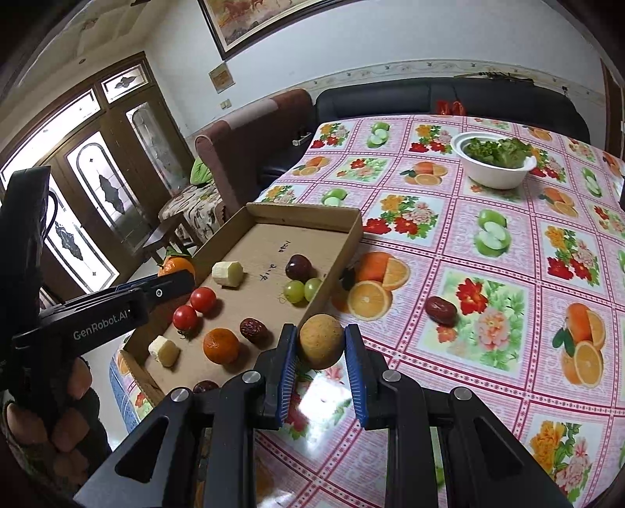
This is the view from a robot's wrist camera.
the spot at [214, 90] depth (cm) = 187.2
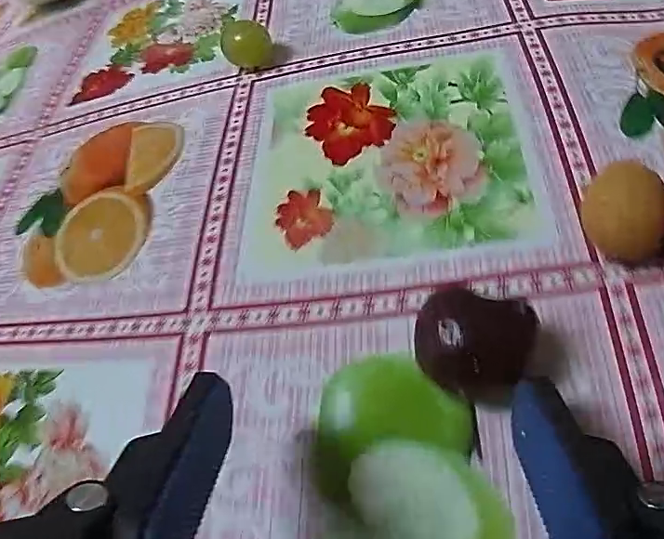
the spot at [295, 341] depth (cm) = 16.0
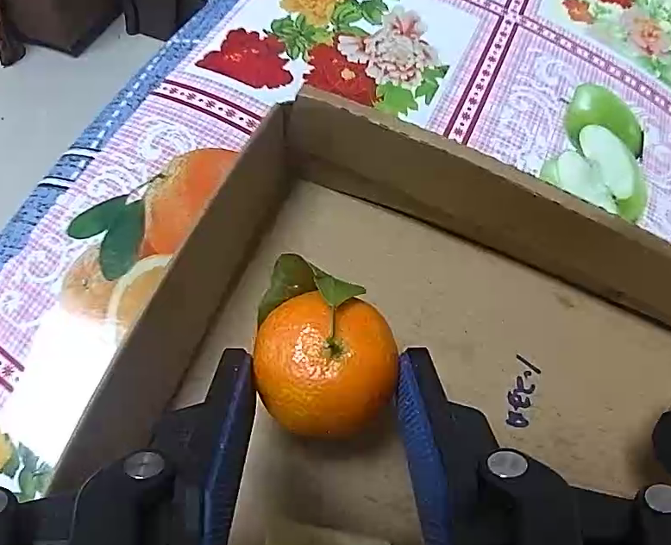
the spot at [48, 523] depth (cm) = 6.9
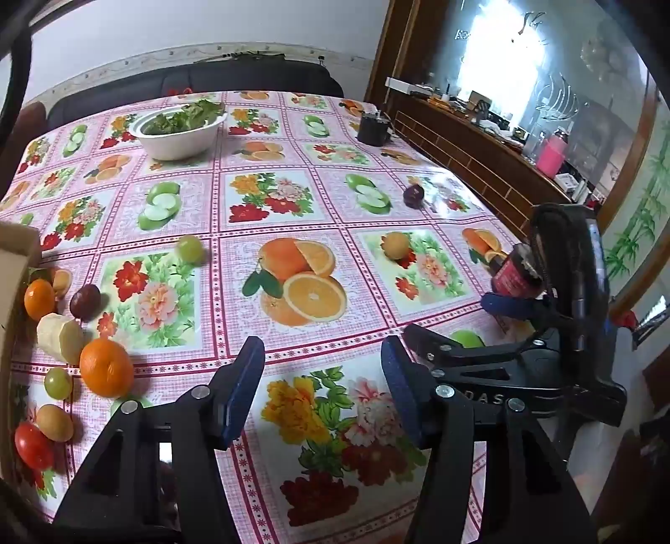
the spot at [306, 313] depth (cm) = 17.1
